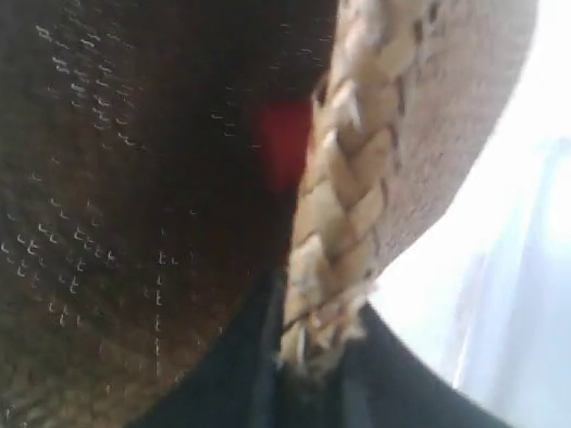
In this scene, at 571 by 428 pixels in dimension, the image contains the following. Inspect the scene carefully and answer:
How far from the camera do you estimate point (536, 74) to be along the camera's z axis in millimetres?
496

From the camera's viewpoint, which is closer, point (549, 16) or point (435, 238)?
point (435, 238)

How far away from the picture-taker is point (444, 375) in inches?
13.15

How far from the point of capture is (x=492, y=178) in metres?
0.427

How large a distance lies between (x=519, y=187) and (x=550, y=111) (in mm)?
95

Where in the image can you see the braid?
(356, 162)

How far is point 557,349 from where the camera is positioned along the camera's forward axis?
0.330m

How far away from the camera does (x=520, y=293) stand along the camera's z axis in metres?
0.358

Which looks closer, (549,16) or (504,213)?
(504,213)

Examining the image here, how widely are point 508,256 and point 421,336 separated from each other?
0.087m

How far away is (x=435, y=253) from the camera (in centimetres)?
39.4

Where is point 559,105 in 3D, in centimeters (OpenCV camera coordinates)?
(23.8, -9.4, 46.2)

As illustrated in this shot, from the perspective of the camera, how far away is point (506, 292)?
1.186ft

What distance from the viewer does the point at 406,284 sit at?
38.3 centimetres

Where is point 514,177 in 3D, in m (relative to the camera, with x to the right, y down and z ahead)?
(0.182, -0.029, 0.422)

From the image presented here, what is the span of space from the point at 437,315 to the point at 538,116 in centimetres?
21.5

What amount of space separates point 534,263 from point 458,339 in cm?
7.9
